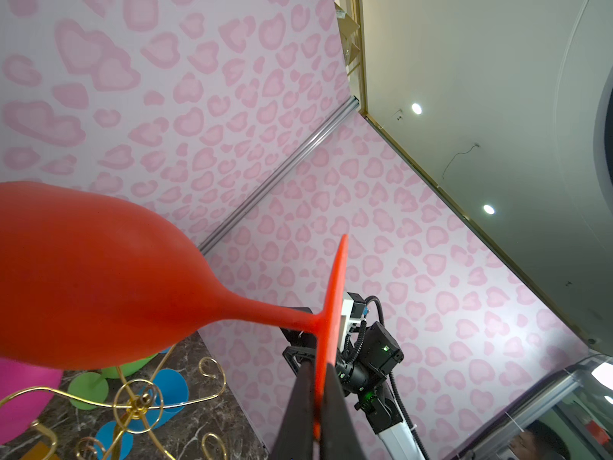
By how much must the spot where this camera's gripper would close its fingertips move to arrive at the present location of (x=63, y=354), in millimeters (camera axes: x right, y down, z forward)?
(-97, -5, 10)

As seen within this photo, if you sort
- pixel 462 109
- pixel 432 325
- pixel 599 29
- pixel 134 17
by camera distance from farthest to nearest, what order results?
pixel 462 109
pixel 599 29
pixel 432 325
pixel 134 17

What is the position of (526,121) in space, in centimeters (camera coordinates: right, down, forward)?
(154.5, -71.0, 175.2)

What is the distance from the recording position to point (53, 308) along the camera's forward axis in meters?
0.097

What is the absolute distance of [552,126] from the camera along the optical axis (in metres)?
1.619

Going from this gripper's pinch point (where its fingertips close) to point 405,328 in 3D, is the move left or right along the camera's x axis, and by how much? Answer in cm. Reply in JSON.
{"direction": "right", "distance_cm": 32.7}

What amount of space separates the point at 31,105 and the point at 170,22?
0.243m

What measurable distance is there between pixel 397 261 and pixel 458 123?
211.0cm

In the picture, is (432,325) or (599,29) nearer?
(432,325)

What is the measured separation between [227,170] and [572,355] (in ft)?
3.694

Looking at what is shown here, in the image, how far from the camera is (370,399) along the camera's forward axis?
0.456 meters

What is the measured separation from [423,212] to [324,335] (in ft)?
2.872

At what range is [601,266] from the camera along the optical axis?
204.3 cm

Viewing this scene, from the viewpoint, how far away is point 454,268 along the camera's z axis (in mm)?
825

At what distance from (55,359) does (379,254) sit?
33.88 inches

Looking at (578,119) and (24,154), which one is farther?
(578,119)

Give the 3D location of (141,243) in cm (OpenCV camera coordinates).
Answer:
(-7.1, 0.6, 11.3)

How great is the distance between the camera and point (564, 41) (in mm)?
1275

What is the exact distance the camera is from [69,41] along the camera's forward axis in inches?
14.87

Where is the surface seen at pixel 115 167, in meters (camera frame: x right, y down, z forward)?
(-0.404, -0.124, 0.559)

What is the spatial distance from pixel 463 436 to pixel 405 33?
2614 millimetres

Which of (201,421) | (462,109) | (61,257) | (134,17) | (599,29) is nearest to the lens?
(61,257)

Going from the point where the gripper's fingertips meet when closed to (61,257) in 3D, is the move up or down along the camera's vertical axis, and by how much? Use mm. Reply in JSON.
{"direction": "up", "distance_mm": 41}

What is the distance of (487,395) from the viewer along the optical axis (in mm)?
753

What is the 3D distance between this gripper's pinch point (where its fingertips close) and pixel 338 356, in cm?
31.5

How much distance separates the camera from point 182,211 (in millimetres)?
803

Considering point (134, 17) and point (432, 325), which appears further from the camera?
point (432, 325)
